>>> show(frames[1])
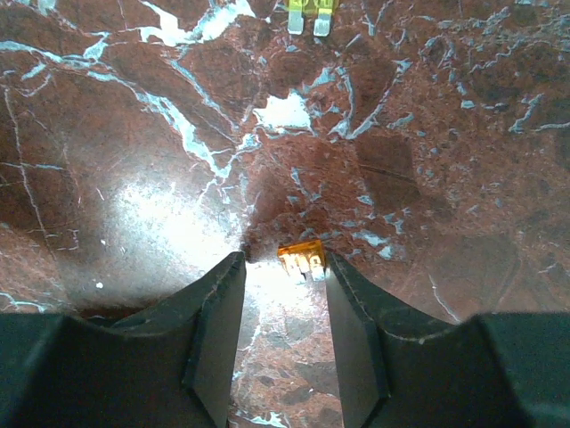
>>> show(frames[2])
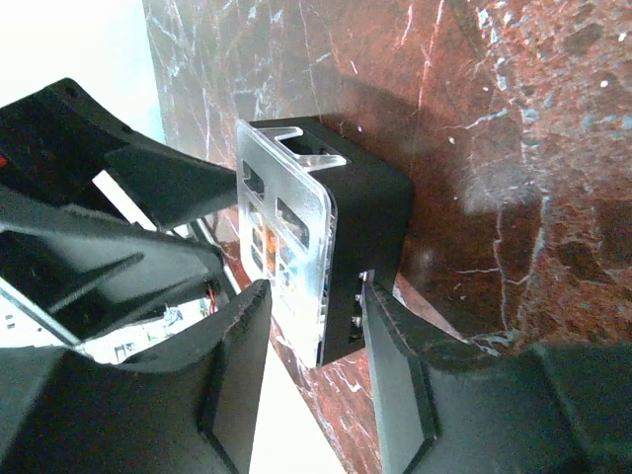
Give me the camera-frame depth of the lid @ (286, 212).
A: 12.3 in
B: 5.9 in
B
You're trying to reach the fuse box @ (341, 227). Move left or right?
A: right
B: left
A
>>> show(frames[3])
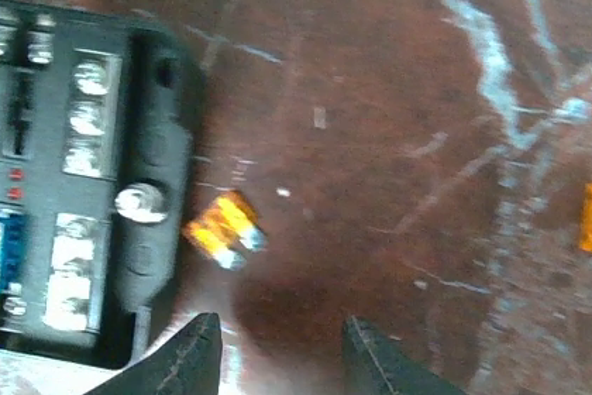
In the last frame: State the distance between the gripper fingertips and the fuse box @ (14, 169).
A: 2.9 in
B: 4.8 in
A
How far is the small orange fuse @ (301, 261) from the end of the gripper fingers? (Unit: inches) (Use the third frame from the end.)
0.5 in.
